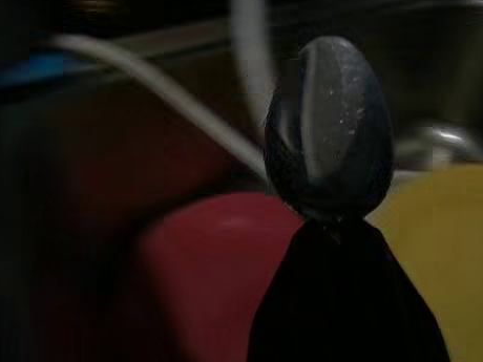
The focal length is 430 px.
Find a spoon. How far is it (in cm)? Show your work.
Position in the image: (328, 126)
Edge pixels: (328, 36), (328, 218)
Apparent span = 218 - 36 = 182 px
Real span ≈ 4.5 cm
Distance from the camera = focal length * real span / apparent span = 430 * 4.5 / 182 = 10.6 cm
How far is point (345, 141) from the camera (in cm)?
9.9
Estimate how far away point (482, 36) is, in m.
0.475
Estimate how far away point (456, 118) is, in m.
0.536
